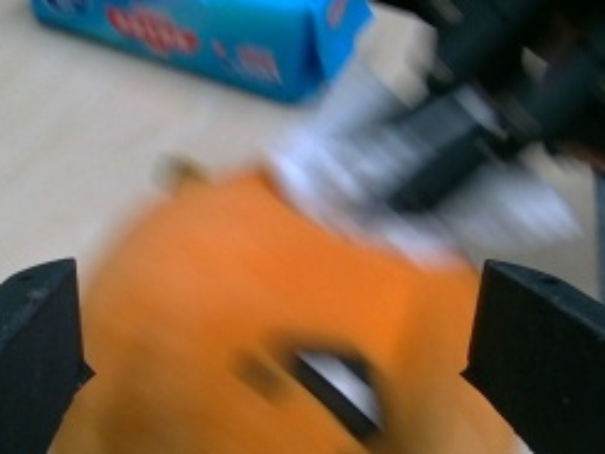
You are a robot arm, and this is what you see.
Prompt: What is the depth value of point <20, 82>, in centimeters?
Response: About 30.2 centimeters.

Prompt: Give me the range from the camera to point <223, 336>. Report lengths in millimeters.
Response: About 120 millimeters.

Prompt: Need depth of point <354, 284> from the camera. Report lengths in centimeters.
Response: About 13.3 centimeters.

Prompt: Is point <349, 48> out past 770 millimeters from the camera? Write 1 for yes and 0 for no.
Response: 0

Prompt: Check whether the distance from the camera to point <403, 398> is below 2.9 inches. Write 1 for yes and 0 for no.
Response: 0

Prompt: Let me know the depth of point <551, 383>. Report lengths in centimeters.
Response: About 8.3 centimeters.

